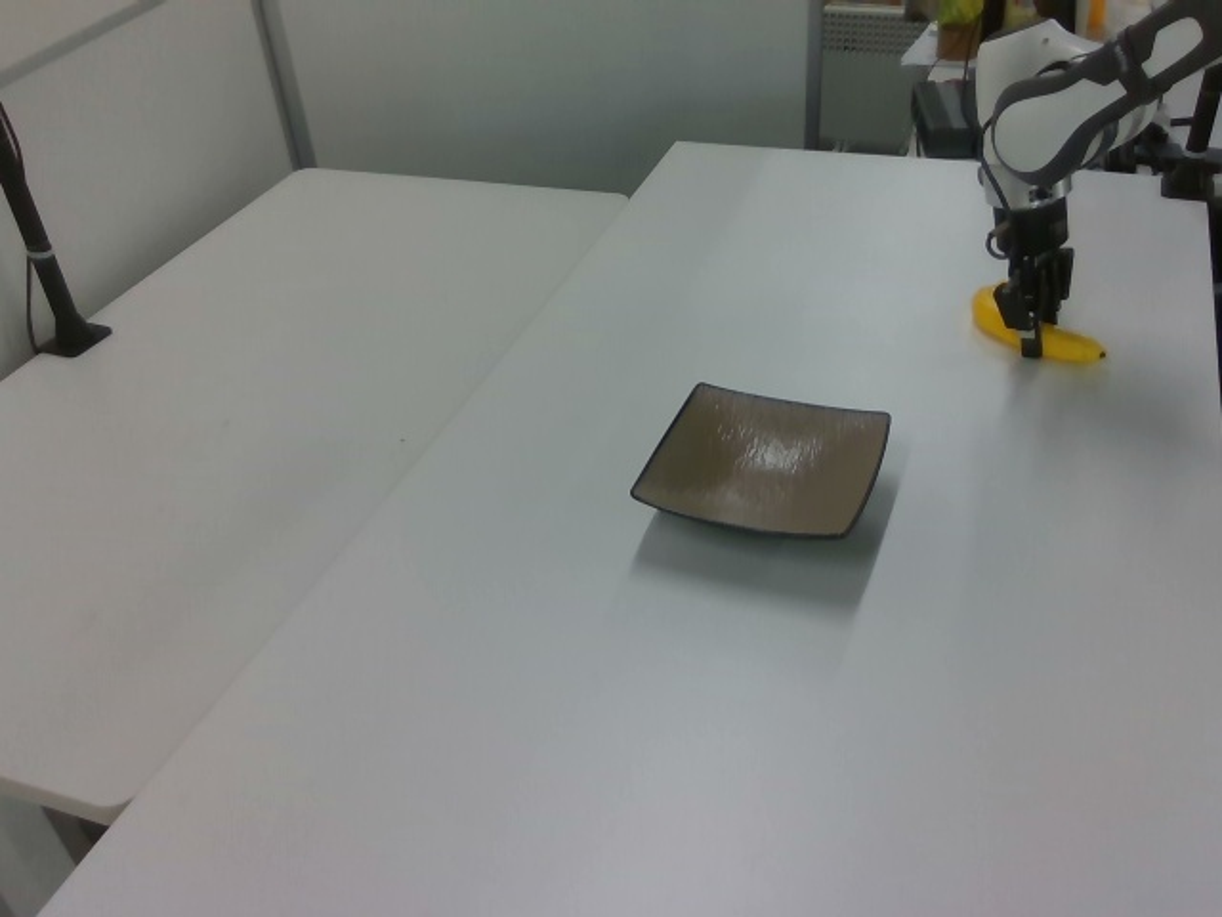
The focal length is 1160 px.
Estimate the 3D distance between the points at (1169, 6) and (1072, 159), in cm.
15.4
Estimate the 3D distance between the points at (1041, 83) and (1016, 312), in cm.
27.9
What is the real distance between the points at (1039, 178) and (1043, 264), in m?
0.199
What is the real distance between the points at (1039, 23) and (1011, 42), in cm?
3.4
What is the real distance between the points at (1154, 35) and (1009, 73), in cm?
20.3
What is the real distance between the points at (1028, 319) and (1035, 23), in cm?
30.9
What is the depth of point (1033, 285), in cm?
128.5
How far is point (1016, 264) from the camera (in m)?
1.274
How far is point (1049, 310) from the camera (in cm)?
133.6
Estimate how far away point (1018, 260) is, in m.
1.270
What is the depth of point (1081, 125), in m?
1.054
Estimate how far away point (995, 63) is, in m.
1.180
